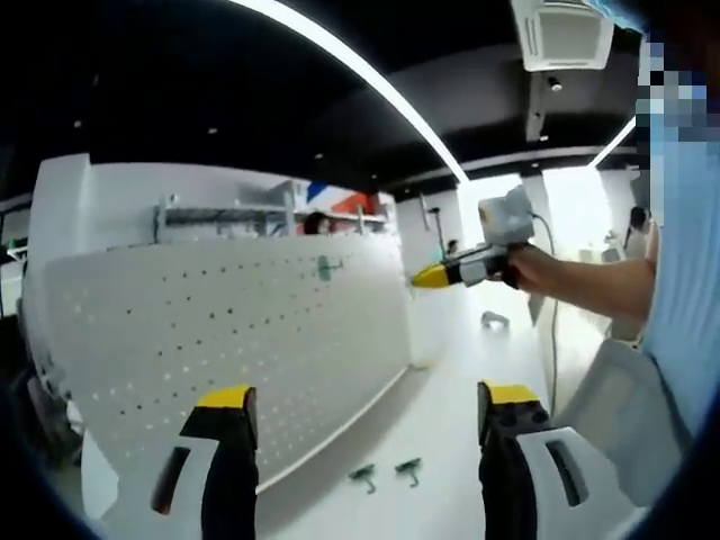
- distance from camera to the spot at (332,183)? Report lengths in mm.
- about 4030 mm
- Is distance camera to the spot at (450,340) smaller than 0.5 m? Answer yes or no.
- no
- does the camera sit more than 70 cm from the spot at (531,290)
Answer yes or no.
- no
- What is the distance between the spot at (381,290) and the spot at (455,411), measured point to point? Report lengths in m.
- about 0.316 m
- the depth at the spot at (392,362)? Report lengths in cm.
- about 57.4 cm
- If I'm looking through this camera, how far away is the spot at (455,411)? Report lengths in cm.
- about 39.9 cm
